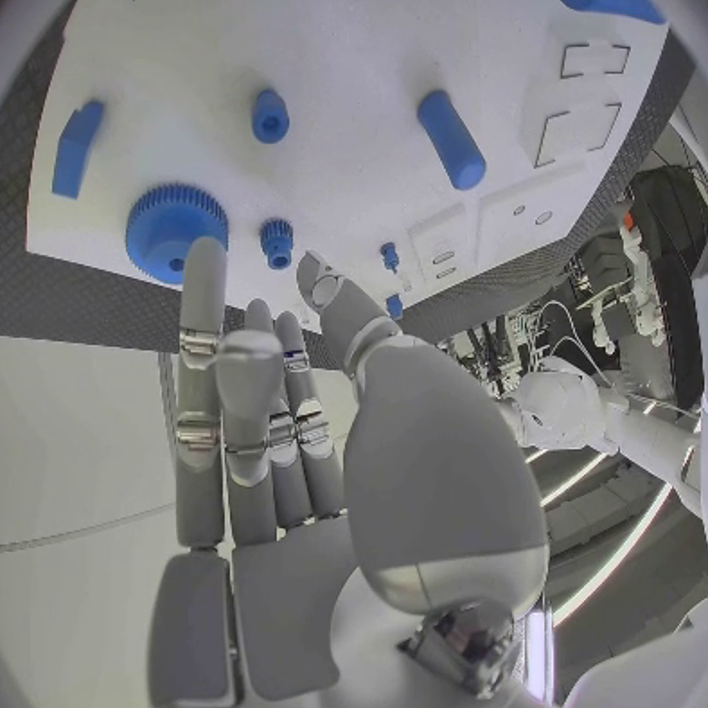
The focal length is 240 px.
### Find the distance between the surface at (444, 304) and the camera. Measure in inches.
~16.5 in

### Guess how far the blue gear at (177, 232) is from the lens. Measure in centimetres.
~10.1 cm

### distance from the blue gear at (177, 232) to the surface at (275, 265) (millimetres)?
~68 mm

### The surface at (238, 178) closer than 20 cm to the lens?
yes

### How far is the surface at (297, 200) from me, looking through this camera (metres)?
~0.136 m

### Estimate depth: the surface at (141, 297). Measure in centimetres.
~15.4 cm

